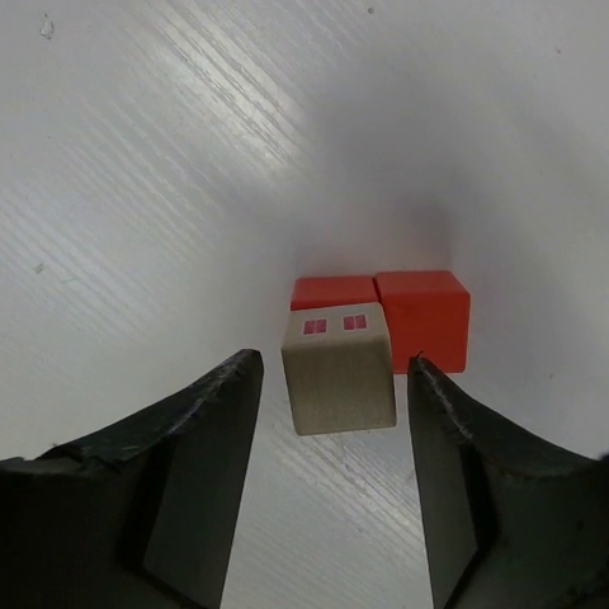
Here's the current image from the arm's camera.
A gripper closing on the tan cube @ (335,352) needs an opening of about 29 mm.
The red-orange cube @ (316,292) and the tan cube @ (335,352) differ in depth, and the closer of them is the tan cube.
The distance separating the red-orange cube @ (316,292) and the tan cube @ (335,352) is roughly 41 mm.
